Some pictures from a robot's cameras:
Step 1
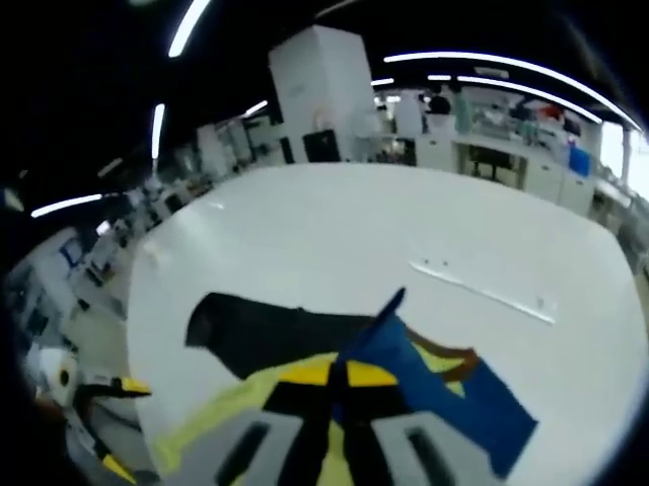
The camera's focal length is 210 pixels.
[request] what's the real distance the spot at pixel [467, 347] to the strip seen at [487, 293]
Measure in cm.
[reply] 11.0 centimetres.
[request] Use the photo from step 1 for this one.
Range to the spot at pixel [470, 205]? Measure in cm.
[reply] 50.9 centimetres.
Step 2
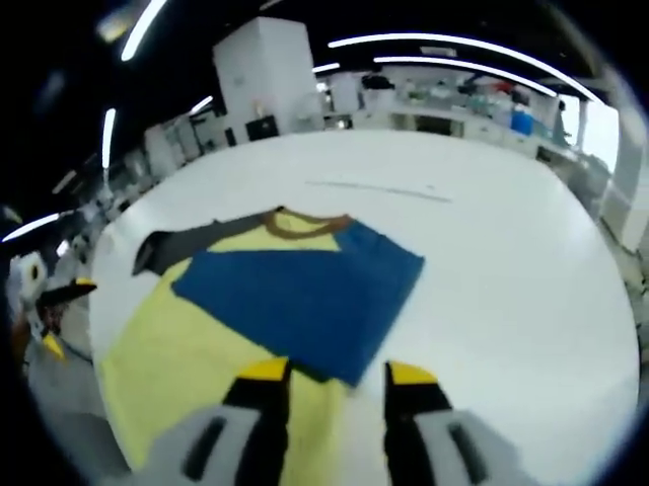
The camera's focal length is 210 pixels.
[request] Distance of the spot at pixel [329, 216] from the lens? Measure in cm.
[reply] 31.5 centimetres.
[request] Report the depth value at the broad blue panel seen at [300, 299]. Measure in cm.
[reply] 20.3 centimetres.
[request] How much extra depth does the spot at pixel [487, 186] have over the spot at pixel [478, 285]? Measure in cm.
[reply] 15.1 centimetres.
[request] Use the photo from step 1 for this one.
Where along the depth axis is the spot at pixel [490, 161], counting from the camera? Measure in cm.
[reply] 210.6 centimetres.
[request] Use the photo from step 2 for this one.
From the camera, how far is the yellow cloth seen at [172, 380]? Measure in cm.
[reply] 14.9 centimetres.
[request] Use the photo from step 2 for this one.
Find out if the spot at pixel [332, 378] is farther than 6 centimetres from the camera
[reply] Yes.
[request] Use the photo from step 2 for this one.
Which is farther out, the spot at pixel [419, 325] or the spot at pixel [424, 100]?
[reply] The spot at pixel [424, 100].
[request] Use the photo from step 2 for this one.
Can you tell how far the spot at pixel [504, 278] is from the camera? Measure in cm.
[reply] 18.2 centimetres.
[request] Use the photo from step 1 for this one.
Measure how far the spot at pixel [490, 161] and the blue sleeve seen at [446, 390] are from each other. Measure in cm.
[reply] 321.2 centimetres.
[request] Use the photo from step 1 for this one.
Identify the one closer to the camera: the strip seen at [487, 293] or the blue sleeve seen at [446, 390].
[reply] The blue sleeve.
